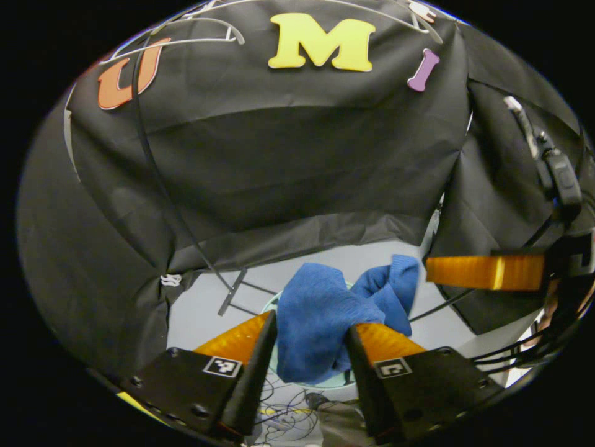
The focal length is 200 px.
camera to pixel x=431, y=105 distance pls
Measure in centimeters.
Roughly 45.1 centimeters
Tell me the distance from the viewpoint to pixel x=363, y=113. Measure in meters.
Roughly 0.527 meters
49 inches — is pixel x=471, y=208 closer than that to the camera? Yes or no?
Yes
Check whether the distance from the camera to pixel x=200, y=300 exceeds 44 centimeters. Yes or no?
Yes
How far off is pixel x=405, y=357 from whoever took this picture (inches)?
Roughly 2.5 inches
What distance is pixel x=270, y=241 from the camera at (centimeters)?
Roughly 98.3 centimeters
